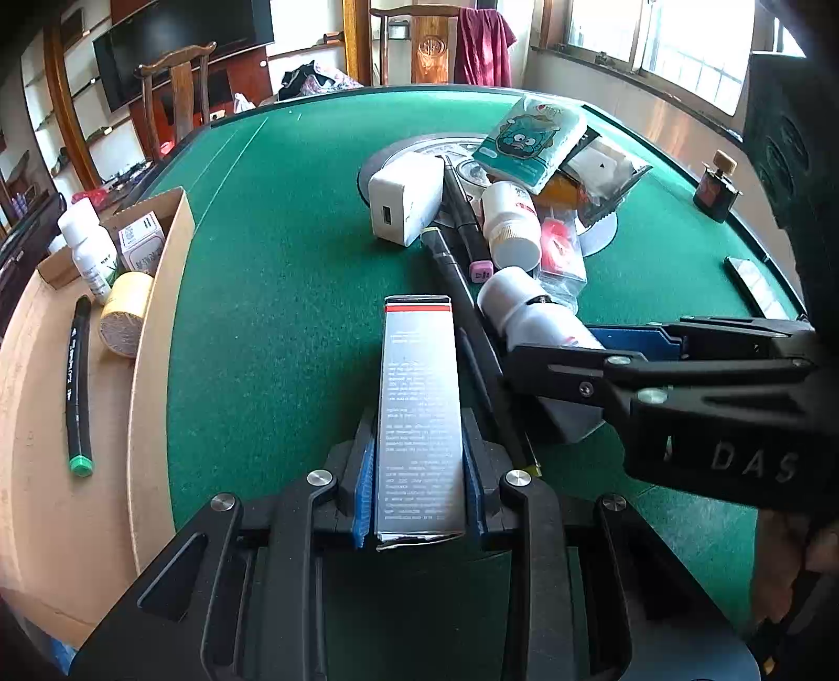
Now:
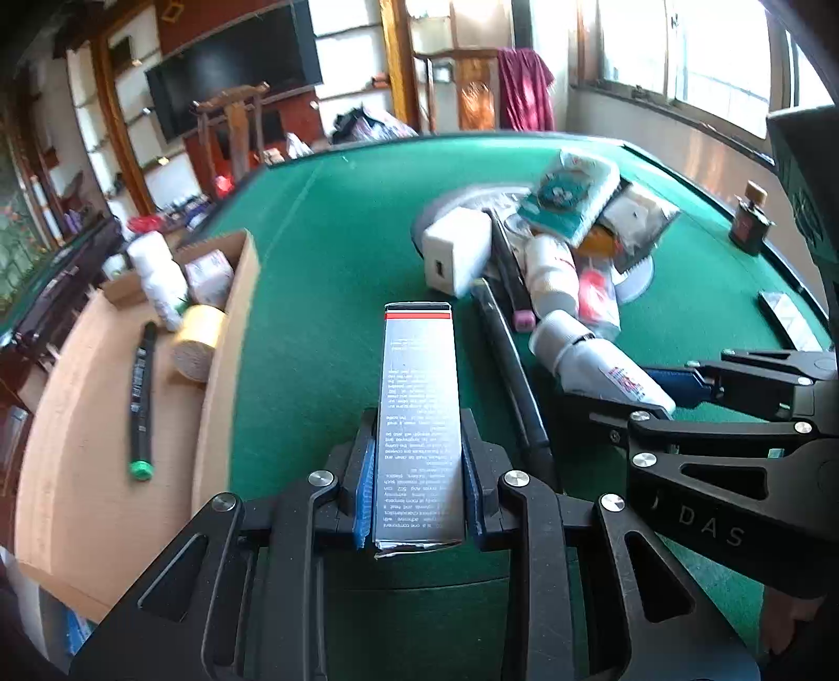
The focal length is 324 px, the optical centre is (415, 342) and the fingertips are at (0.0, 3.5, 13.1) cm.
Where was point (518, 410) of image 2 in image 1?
[479, 373]
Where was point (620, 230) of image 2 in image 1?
[585, 181]
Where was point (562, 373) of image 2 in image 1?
[510, 333]
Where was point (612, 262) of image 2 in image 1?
[575, 213]
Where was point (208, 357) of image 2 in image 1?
[137, 328]
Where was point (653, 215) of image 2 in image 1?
[621, 168]
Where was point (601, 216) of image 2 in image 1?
[566, 165]
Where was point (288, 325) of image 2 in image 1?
[225, 286]
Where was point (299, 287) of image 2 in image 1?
[236, 244]
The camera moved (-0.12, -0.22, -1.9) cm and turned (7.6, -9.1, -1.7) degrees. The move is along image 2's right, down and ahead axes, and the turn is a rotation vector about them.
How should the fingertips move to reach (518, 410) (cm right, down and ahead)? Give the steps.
Same point in image 1: (479, 373)
Lens distortion: too large to triangulate
Depth: about 14.0 cm
Right of the camera: about 4.7 cm
Down from the camera: about 3.1 cm
From the fingertips = (right, down, depth) - fingertips = (4.7, 3.1, 14.0) - (0.0, 3.5, 13.1) = (4.7, -0.4, 0.9) cm
Between the fingers? maybe
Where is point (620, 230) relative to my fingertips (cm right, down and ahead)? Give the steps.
Same point in image 1: (585, 181)
Lens distortion: too large to triangulate
Depth: about 18.7 cm
Right of the camera: about 14.6 cm
Down from the camera: about -8.0 cm
From the fingertips = (right, down, depth) - fingertips = (14.6, -8.0, 18.7) - (0.0, 3.5, 13.1) = (14.6, -11.5, 5.6) cm
Between the fingers? no
